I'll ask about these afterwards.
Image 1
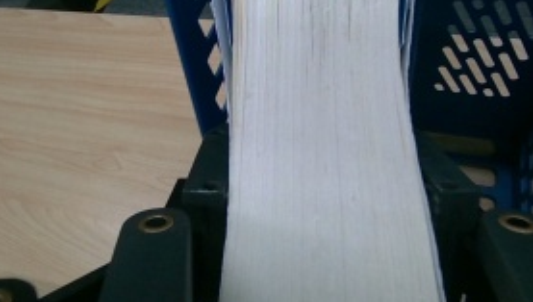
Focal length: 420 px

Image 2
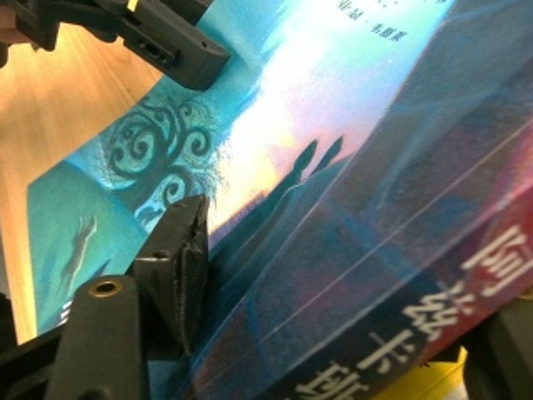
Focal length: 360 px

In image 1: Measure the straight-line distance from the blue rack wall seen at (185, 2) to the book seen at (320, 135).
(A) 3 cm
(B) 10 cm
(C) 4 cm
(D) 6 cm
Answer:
(B) 10 cm
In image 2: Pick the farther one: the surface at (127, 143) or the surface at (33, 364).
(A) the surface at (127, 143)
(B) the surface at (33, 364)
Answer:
(A) the surface at (127, 143)
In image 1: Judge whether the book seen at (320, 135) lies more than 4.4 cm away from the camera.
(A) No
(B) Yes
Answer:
(B) Yes
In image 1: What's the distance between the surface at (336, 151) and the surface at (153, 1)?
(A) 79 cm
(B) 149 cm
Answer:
(B) 149 cm
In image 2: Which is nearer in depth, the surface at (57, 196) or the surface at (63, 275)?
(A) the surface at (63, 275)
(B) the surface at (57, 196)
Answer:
(A) the surface at (63, 275)
